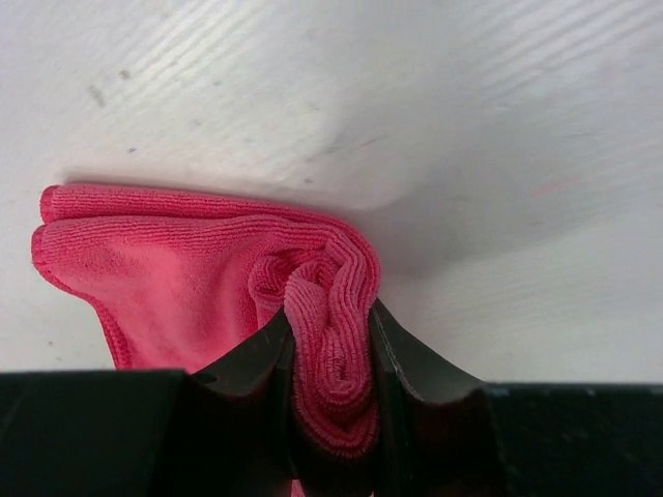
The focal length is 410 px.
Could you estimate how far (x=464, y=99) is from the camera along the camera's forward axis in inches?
4.67

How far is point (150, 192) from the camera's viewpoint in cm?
15.4

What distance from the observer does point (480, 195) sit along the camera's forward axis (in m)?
0.14

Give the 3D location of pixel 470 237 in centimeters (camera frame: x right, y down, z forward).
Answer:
(4.7, -0.6, 14.7)

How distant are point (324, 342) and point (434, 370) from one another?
40 millimetres

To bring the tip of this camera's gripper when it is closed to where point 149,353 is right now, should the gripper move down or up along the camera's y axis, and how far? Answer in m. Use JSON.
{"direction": "down", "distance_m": 0.031}

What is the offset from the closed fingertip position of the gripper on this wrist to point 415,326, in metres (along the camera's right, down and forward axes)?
(0.035, 0.014, 0.029)

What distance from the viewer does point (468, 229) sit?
0.14 meters

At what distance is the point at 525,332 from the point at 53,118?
201mm

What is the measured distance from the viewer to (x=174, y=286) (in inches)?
6.50

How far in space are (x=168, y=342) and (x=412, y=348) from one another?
0.455 ft

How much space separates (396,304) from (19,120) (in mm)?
161

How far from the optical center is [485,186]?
0.13 meters

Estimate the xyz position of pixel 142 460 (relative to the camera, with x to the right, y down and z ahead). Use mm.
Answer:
(-16, 17, 33)

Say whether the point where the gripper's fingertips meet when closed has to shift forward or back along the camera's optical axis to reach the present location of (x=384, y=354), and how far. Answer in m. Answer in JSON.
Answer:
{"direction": "back", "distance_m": 0.059}

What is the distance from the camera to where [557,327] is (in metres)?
0.17

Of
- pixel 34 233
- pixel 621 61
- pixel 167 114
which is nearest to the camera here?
pixel 621 61

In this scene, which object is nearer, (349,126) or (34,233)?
(349,126)

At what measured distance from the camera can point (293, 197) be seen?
0.15 meters

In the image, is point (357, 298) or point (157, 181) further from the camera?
point (157, 181)

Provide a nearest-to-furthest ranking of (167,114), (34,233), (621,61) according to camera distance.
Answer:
1. (621,61)
2. (167,114)
3. (34,233)

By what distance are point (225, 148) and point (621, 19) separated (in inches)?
4.71

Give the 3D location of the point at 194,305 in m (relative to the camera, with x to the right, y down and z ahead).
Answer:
(-0.061, 0.021, 0.169)

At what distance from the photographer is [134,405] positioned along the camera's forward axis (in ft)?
0.11

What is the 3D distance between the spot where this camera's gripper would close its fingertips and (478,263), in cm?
5.5

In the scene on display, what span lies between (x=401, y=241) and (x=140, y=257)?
101 millimetres

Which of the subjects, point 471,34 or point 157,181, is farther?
point 157,181
